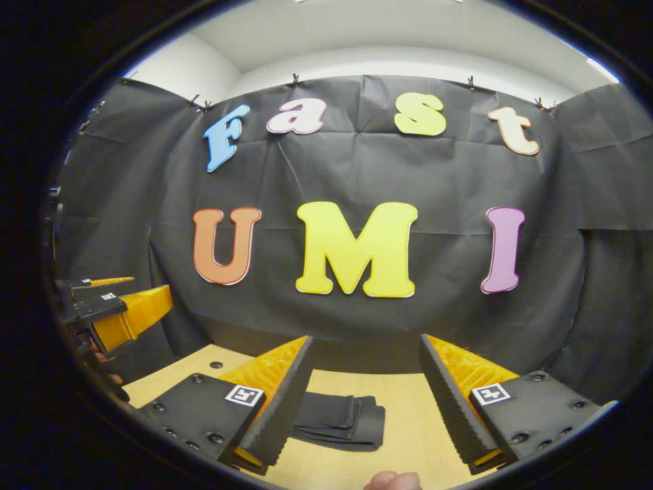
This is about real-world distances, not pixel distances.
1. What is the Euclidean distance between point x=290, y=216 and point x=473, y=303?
67 cm
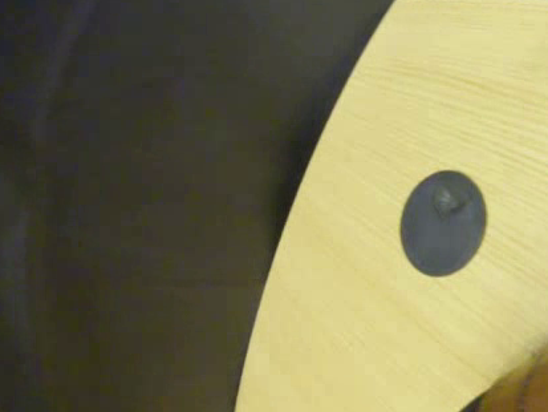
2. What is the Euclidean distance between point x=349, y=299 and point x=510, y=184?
14 cm
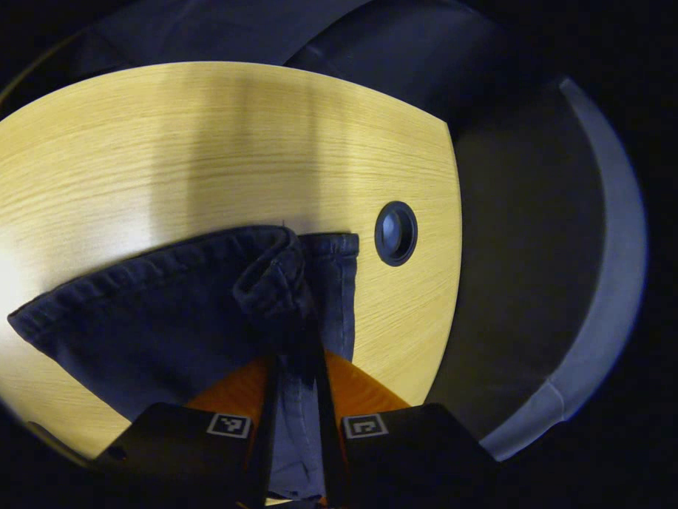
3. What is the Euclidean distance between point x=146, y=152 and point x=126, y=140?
2 cm
